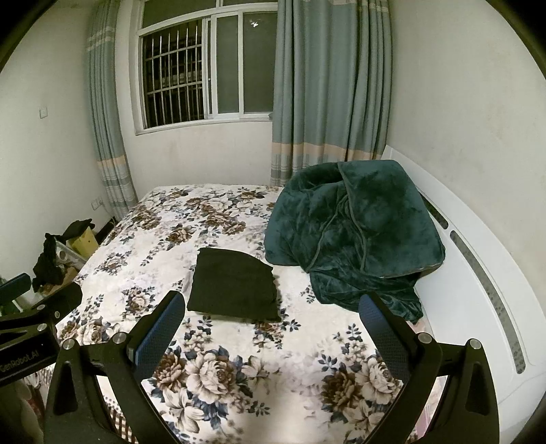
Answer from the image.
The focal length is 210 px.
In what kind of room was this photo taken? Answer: A bedroom
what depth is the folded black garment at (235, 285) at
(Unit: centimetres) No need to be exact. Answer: 74 cm
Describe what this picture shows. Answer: A black gripper reaches over a bed with a floral cover, on which lie a folded black cloth and a heaped dark green plush blanket, with a curtained window behind.
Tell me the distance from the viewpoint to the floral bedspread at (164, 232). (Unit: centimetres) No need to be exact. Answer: 112 cm
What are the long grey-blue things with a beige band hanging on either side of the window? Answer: They are curtains.
